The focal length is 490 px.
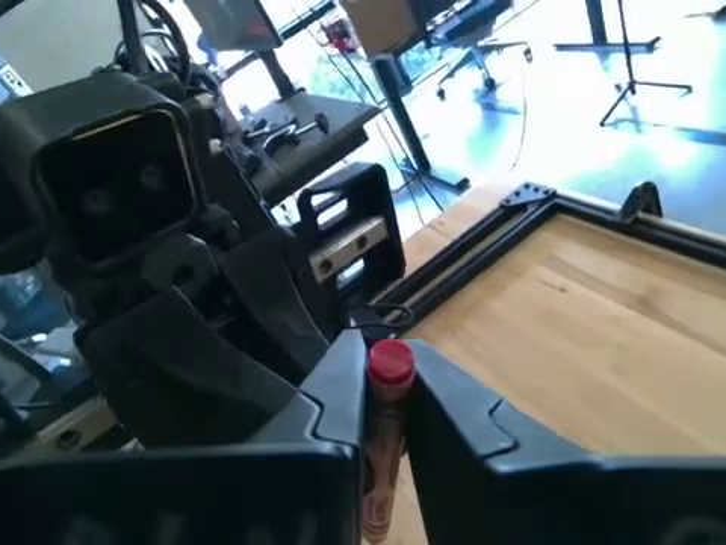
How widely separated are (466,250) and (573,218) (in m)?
0.154

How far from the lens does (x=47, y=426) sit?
14.1 cm

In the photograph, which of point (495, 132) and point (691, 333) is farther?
point (495, 132)

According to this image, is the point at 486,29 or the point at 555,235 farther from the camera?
the point at 486,29

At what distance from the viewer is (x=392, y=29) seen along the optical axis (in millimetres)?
2216

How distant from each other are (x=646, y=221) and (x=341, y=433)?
65.8 centimetres

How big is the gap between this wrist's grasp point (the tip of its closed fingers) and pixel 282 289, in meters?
0.055

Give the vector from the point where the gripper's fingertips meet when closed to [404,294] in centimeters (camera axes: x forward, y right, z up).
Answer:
(61.0, 5.3, -1.3)

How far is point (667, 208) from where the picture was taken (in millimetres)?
1835

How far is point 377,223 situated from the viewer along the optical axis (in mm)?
206

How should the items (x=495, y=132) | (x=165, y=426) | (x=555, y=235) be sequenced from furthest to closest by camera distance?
(x=495, y=132), (x=555, y=235), (x=165, y=426)

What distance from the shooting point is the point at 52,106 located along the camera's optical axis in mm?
142

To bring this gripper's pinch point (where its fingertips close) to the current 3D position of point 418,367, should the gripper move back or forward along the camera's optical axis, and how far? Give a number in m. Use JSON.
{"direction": "back", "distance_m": 0.020}

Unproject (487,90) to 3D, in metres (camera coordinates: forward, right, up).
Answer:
(3.405, 0.858, 1.258)

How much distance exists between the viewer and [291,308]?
0.148m

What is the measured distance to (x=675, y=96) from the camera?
7.660 feet

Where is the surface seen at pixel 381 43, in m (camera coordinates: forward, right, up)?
(2.242, 0.085, 1.048)

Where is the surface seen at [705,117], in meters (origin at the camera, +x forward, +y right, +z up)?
(2.120, 1.460, 0.662)

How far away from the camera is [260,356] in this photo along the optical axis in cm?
15.1

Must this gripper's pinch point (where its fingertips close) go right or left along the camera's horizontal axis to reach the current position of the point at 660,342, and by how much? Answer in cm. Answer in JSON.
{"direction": "right", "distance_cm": 29.3}

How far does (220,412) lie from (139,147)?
8.2 cm

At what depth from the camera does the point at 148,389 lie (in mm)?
137

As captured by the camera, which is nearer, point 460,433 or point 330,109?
point 460,433

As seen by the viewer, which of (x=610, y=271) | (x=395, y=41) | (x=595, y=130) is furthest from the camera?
(x=595, y=130)

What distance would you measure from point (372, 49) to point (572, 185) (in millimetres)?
1092

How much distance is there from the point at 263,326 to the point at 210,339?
15 mm

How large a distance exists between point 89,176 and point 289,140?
3.166 ft
